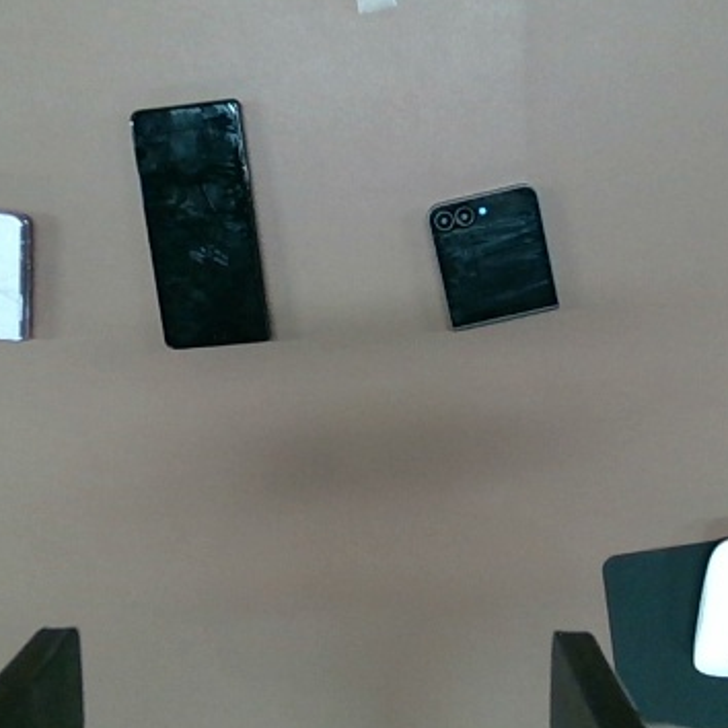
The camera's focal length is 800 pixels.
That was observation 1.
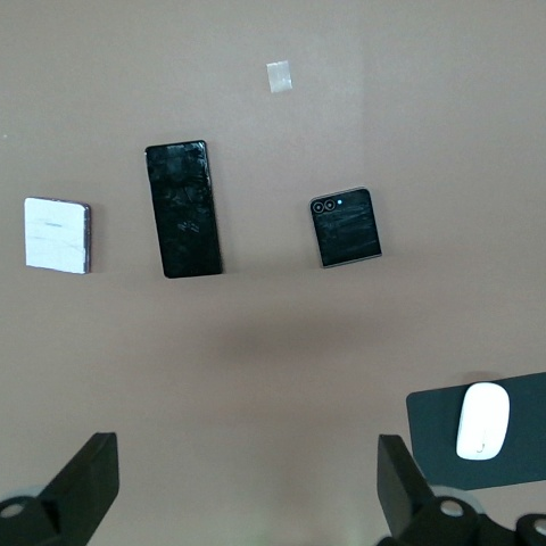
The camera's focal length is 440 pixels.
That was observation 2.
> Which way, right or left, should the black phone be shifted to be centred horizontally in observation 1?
right
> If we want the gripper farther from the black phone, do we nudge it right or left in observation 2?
right
